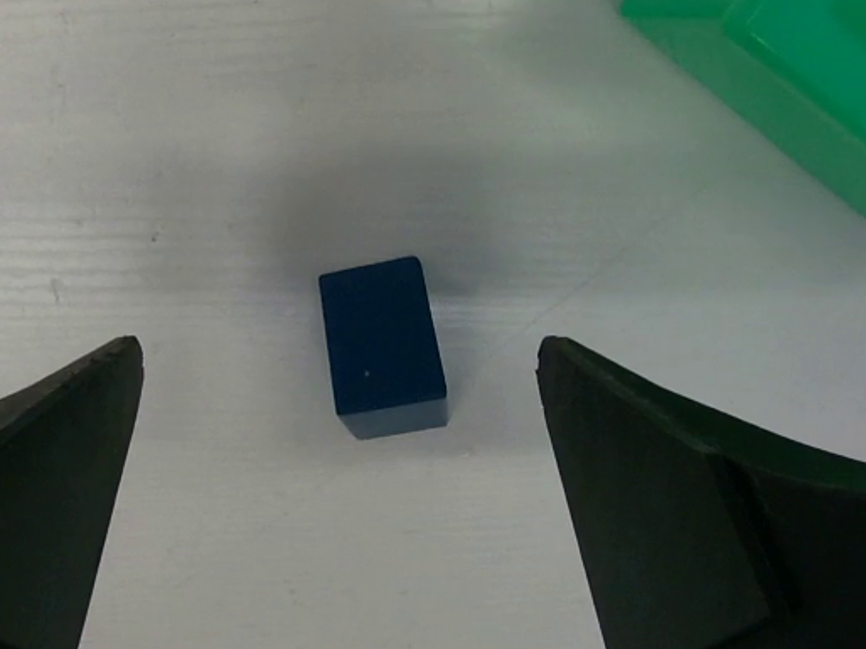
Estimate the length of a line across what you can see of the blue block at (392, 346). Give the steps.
Actual size ≈ 2.8 cm
Opposite edges: (329, 357), (435, 340)
Size in pixels = √((435 − 329)² + (357 − 340)²) = 107 px
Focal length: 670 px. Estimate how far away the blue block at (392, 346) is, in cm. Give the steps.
Distance = focal length × actual size / size in pixels = 670 × 2.8 / 107 = 17.5 cm
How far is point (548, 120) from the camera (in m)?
0.17
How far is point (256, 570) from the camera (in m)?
0.23
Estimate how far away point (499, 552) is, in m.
0.22
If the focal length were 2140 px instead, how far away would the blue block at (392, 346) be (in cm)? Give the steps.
Distance = focal length × actual size / size in pixels = 2140 × 2.8 / 107 = 56.0 cm
